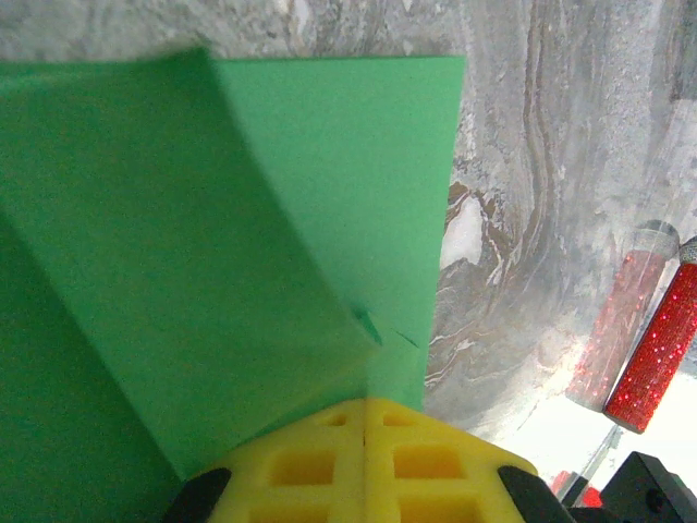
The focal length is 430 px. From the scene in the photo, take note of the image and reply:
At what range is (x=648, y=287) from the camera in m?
0.384

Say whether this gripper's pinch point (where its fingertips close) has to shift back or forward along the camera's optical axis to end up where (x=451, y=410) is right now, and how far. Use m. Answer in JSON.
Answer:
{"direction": "forward", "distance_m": 0.041}

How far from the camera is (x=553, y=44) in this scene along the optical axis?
0.343ft

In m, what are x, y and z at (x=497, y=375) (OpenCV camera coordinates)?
(0.052, 0.041, 0.155)

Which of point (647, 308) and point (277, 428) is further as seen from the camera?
point (647, 308)

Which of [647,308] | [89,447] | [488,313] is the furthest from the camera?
[647,308]

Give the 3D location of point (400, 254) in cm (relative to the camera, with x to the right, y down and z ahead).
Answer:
(0.9, -0.2, 8.4)

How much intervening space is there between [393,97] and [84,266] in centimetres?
5.0

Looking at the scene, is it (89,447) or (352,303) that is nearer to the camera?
(89,447)

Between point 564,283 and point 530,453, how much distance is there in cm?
12.2

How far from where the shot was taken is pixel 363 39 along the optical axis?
0.062m

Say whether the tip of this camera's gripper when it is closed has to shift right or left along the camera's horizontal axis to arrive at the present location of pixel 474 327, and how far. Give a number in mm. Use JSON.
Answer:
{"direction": "right", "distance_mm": 34}

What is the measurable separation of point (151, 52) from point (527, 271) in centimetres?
13.0

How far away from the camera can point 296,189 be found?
0.061 meters

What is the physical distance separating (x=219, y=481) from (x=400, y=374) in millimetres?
48

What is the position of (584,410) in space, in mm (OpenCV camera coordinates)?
(188, 121, 346)

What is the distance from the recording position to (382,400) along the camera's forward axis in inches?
3.44

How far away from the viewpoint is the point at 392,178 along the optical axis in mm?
75

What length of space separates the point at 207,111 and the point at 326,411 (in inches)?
2.32

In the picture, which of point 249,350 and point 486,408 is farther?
point 486,408

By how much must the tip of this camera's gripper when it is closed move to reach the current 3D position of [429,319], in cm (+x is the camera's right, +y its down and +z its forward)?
(1.7, -2.1, 1.0)

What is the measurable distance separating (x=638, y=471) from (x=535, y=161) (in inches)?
4.17

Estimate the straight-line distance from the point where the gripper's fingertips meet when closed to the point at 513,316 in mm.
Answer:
78

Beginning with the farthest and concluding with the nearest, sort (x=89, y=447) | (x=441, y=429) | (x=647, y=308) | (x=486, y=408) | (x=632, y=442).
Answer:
(x=632, y=442) > (x=647, y=308) > (x=486, y=408) > (x=441, y=429) > (x=89, y=447)

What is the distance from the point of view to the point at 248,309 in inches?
2.44

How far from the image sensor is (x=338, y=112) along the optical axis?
6.2cm

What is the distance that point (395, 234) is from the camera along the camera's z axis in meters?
0.081
